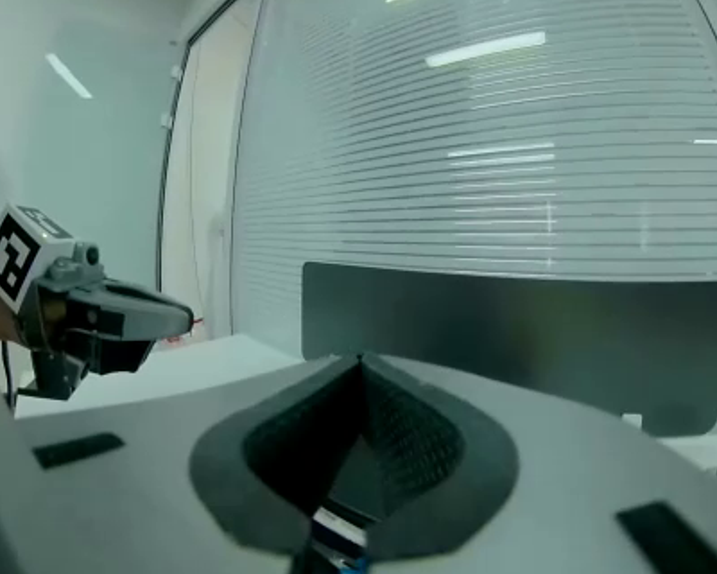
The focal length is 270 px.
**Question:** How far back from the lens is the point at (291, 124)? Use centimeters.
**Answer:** Roughly 64.0 cm.

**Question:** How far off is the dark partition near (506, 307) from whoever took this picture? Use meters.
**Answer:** Roughly 0.384 m.

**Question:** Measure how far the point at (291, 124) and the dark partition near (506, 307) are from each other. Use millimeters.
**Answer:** Roughly 680 mm.

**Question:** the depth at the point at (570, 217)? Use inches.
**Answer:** Roughly 13.5 in.

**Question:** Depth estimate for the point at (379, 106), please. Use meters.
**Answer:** Roughly 0.494 m.

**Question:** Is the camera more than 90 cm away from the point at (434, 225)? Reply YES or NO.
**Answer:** NO.

